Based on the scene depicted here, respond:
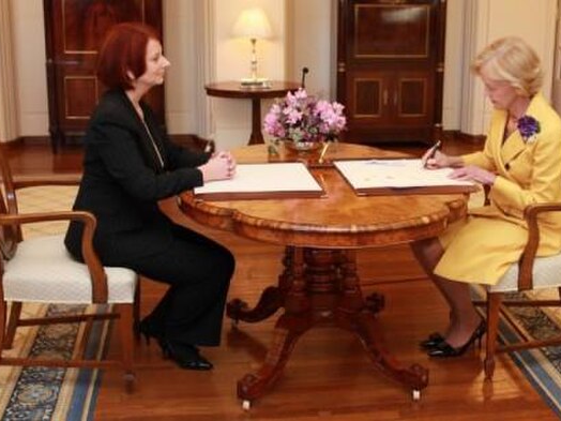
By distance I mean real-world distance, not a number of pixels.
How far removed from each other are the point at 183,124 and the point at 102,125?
513cm

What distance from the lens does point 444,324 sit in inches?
147

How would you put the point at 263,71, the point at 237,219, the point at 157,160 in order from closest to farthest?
1. the point at 237,219
2. the point at 157,160
3. the point at 263,71

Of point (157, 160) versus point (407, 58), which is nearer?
point (157, 160)

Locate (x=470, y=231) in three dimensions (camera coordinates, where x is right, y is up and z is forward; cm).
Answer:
(66, -7, 315)

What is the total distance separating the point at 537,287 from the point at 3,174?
1.96 metres

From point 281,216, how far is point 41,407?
1061 millimetres

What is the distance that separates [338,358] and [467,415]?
1.96 ft

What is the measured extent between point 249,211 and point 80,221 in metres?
0.62

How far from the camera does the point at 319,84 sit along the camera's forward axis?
26.4ft

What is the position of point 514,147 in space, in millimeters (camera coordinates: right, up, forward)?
(820, 221, 3156)

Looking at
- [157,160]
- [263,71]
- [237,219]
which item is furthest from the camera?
[263,71]

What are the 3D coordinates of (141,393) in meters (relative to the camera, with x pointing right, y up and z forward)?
(-0.47, -0.62, 3.10)

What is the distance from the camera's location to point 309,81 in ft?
26.3

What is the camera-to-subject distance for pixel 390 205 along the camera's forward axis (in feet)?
9.18

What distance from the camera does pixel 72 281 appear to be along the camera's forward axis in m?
2.98

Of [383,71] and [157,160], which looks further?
[383,71]

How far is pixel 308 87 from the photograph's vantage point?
804 centimetres

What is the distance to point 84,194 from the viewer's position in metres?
3.10

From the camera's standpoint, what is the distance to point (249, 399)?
298 centimetres

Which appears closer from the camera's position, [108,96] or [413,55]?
[108,96]

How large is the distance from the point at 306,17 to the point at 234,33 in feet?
4.88

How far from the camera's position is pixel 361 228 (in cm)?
258
